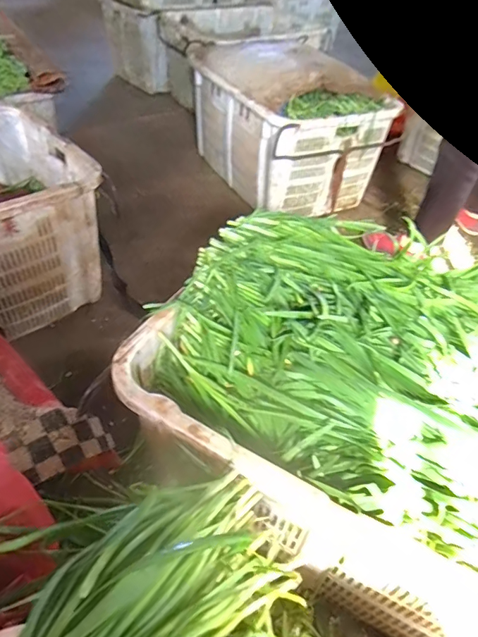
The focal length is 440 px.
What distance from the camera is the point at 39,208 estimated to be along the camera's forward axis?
33.04 inches

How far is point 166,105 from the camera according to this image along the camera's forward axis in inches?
82.12

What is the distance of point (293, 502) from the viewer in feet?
2.239

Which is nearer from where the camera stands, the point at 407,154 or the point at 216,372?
the point at 216,372

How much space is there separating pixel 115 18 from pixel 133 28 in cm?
13.8

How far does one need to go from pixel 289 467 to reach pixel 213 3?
224.5 cm

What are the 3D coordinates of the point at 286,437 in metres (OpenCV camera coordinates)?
(0.058, 0.145, 0.539)

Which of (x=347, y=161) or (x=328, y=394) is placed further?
(x=347, y=161)

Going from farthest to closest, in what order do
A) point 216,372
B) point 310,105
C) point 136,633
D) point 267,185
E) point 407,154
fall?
point 407,154, point 267,185, point 310,105, point 216,372, point 136,633

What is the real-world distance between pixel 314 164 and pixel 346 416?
0.992m

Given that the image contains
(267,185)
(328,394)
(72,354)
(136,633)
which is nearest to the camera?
(136,633)

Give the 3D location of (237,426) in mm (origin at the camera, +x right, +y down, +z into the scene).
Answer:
(-2, 143, 584)

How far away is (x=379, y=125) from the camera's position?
1316 millimetres

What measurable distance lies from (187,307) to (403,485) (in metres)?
0.360

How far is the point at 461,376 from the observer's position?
1.764ft

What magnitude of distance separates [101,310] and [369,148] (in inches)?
37.17

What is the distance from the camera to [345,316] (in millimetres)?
591

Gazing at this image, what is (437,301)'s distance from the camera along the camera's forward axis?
61.1 centimetres

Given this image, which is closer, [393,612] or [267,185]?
[393,612]

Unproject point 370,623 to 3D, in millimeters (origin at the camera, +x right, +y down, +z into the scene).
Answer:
(182, 422, 610)

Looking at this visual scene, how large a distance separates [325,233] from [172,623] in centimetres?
57.4

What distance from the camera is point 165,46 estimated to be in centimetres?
200.6

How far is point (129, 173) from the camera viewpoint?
1627 millimetres
